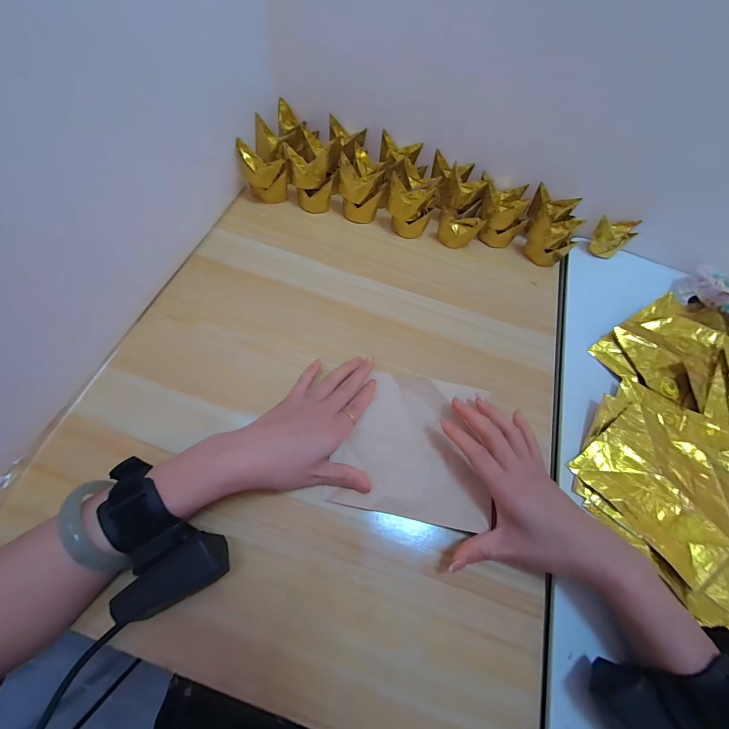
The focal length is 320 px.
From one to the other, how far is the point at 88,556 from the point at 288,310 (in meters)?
0.263

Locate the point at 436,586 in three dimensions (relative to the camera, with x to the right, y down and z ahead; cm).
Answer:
(5.9, 18.1, 26.5)

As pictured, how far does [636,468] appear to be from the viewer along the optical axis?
30.8cm

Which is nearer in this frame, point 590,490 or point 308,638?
point 308,638

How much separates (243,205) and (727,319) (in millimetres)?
638

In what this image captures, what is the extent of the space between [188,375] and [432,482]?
261 millimetres

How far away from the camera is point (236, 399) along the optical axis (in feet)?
1.062

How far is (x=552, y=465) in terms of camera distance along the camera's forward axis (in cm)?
32.4

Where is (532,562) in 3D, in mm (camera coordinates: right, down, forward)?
(129, 151, 248)

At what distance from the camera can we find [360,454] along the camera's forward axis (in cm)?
30.8

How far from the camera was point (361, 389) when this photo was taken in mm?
324

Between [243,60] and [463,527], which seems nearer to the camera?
[463,527]

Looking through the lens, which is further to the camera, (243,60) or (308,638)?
(243,60)

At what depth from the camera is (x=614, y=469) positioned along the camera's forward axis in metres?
0.307

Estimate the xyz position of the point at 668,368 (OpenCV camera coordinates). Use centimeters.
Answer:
(34.5, 0.4, 36.9)

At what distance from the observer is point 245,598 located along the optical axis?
25.1 centimetres

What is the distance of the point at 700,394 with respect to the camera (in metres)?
0.345

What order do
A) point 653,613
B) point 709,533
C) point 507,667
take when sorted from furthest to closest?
point 709,533, point 507,667, point 653,613

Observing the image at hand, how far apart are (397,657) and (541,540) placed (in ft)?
0.449

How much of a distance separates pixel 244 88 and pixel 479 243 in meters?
0.448

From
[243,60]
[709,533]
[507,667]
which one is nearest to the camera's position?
[507,667]

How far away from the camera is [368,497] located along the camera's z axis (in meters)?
0.290

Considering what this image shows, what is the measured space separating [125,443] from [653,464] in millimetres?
486
